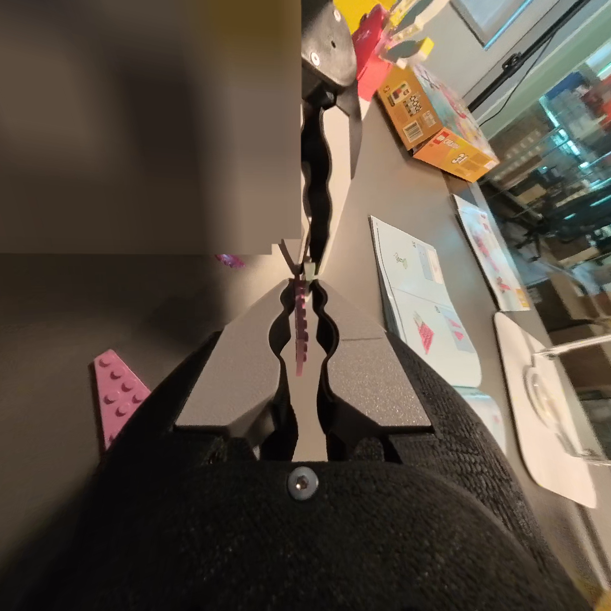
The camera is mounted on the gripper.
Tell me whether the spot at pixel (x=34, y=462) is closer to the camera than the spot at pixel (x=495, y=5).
Yes.
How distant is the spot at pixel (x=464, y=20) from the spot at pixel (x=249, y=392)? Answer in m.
They're about 3.70 metres apart.
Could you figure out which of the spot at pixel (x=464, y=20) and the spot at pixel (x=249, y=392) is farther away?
It's the spot at pixel (x=464, y=20).
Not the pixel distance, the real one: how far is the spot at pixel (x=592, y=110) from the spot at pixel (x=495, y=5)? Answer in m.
My estimate is 1.44 metres.
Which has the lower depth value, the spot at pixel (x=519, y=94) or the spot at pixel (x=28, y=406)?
It looks like the spot at pixel (x=28, y=406) is nearer.
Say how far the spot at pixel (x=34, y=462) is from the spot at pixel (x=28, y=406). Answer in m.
0.02 metres
